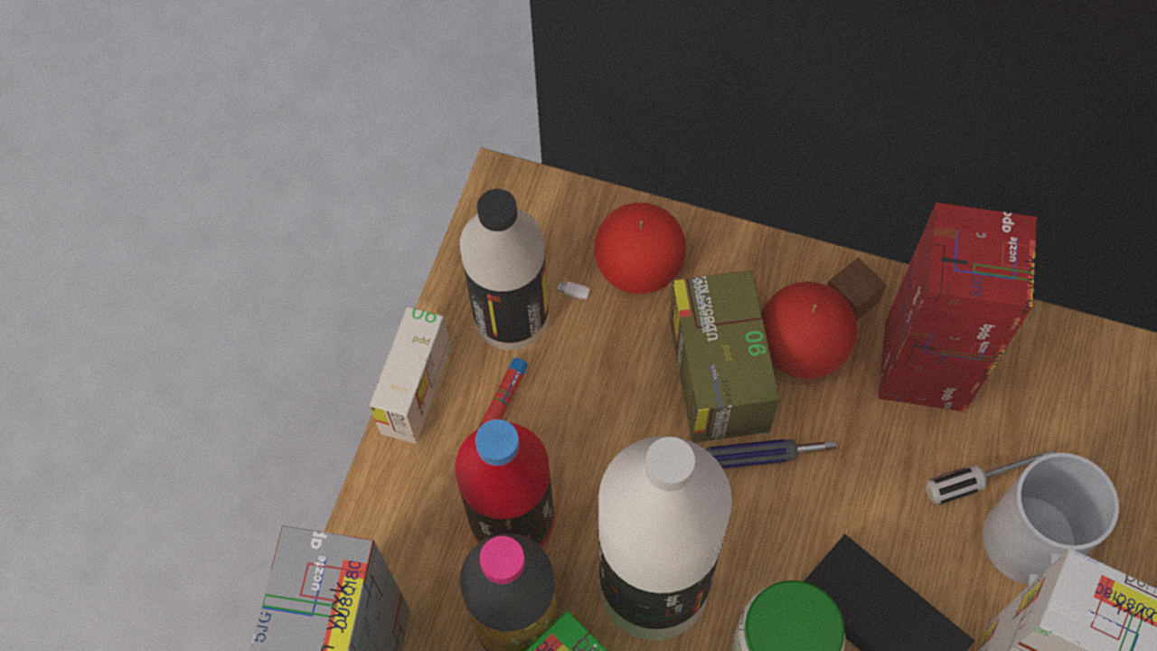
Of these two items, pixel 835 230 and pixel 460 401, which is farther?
pixel 835 230

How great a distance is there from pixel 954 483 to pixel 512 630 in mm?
390

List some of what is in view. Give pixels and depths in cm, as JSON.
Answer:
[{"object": "box", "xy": [722, 356], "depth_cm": 116.9}, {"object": "cube", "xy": [859, 287], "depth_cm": 123.9}]

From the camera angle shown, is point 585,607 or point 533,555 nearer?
point 533,555

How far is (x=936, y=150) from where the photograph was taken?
4.661ft

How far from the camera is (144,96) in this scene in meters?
2.136

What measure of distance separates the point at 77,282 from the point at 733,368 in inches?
46.56

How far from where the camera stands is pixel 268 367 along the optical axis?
1955 mm

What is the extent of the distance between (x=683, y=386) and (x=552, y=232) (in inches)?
7.60

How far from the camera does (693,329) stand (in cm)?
118.0

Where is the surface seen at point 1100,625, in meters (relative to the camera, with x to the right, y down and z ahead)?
(0.335, 0.192, 0.931)

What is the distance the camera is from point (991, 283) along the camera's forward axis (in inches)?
41.05

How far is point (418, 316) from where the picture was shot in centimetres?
119.7

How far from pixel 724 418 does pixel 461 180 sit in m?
0.981

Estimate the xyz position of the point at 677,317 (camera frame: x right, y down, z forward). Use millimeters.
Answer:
(82, -6, 1202)

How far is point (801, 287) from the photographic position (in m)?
1.203

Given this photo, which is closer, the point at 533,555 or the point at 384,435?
the point at 533,555

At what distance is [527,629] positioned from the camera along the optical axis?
1052 millimetres
